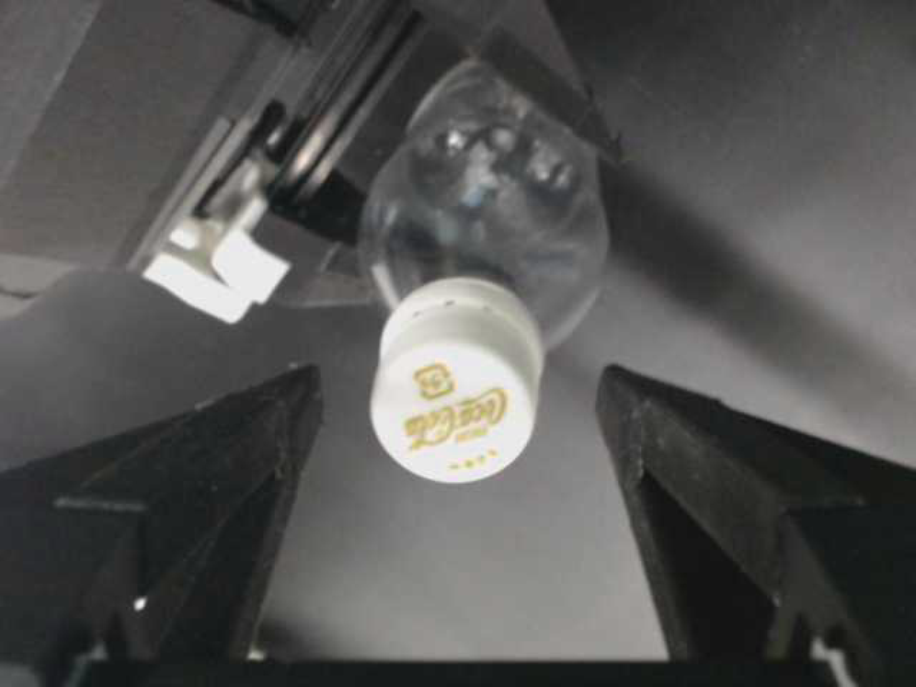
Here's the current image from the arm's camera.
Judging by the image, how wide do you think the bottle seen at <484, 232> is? 0.059m
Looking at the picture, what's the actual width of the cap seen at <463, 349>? 0.029m
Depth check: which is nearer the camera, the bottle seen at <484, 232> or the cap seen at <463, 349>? the cap
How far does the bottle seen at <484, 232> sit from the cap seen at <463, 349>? 0.061m
